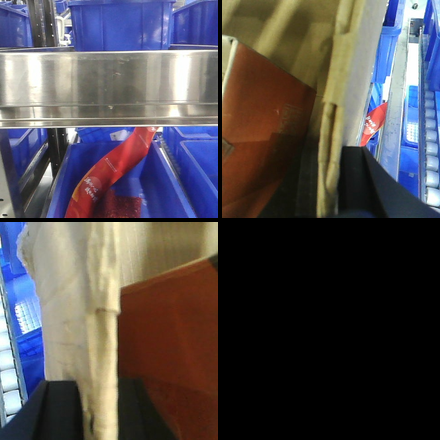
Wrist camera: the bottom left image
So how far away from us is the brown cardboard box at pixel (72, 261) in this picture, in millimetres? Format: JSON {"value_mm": 104}
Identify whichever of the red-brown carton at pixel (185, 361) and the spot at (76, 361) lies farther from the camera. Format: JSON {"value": "red-brown carton at pixel (185, 361)"}
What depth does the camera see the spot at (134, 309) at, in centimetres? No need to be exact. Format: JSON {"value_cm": 17}
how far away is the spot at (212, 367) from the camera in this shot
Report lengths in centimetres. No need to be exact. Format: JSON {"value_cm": 14}
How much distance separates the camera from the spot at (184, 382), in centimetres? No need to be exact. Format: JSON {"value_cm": 16}
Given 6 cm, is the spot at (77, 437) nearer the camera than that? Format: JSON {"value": false}
